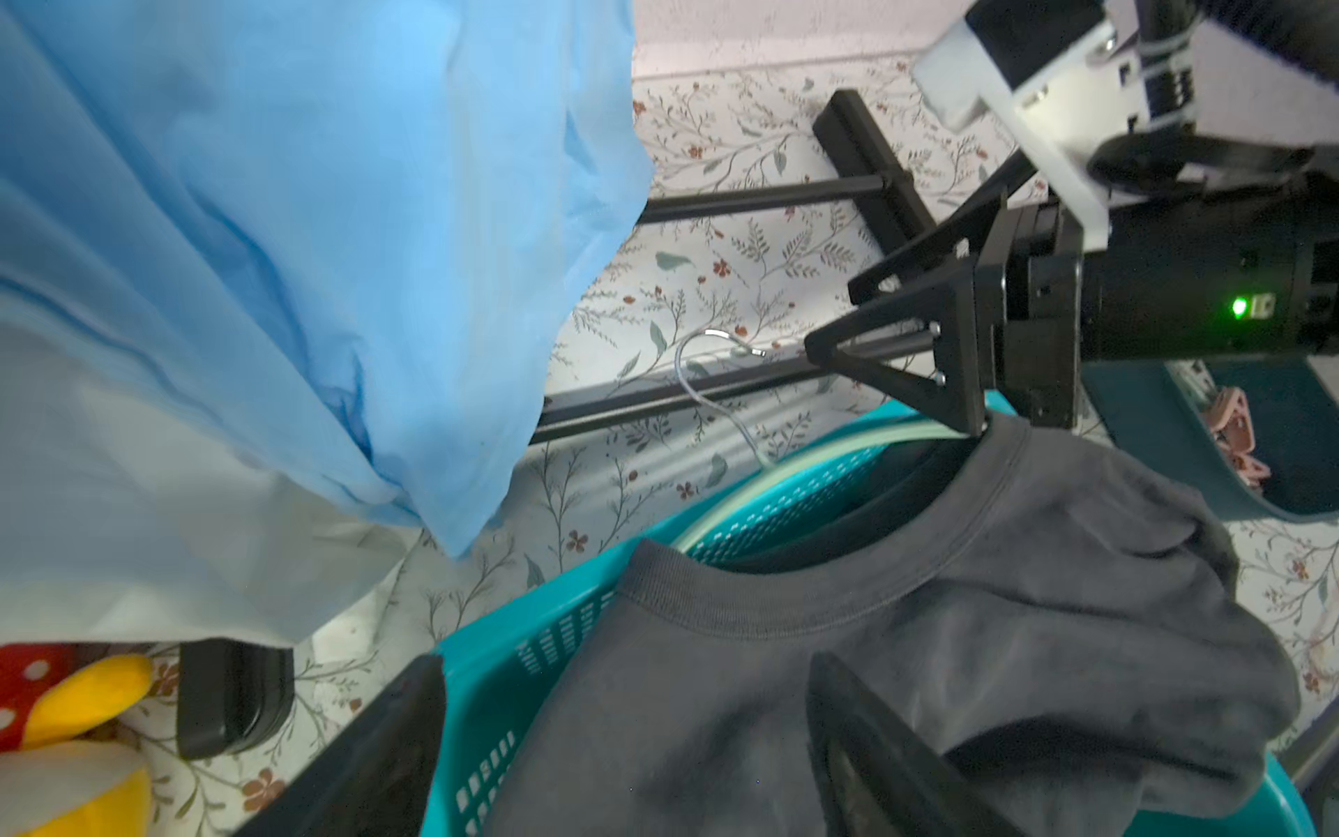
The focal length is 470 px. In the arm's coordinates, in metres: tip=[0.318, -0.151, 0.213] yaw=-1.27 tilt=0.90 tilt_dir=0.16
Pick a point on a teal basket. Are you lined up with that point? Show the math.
Teal basket: at (504, 658)
Where the gripper would land if it went straight down: (599, 661)
Gap right in the picture: about -0.035 m
Gap up in the picture: about 0.001 m
Picture right, in the arm's axes = (cos(yaw), sin(yaw)) = (cos(-1.27), sin(-1.27)) = (0.296, -0.955)
Picture up, in the arm's axes = (-sin(yaw), cos(yaw)) = (0.955, 0.296)
Move = gap right * picture right + gap up * picture up = -0.035 * (0.296, -0.955) + 0.001 * (0.955, 0.296) = (-0.009, 0.034) m
Goal = tip + move = (0.318, -0.151) + (-0.009, 0.034) = (0.309, -0.117) m
Distance to move = sqrt((-0.009)^2 + 0.034^2) = 0.035 m
Lined up (within 0.02 m)? 0.035 >= 0.02, so no
